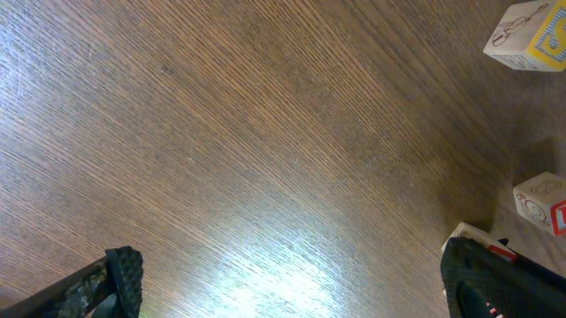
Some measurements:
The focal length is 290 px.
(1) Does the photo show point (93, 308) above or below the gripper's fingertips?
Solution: In the photo, point (93, 308) is below the gripper's fingertips.
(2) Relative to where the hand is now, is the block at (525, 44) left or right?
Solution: To line up with the block at (525, 44), the gripper must shift right.
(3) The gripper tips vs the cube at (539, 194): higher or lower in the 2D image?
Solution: The gripper tips are lower in the 2D image.
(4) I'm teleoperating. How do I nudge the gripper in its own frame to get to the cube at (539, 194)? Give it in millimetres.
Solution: Measured from the fingertips in the gripper's own frame, the cube at (539, 194) lies 190 millimetres right, 44 millimetres down and 107 millimetres forward.
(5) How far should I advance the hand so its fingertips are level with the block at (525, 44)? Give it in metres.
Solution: The approach depth from the fingertips to the block at (525, 44) is about 0.099 metres.
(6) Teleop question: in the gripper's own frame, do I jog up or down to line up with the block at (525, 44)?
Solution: For pointing at the block at (525, 44), the required vertical shift in the end effector's frame is up.
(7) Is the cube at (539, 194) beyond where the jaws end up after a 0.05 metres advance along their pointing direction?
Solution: Yes.
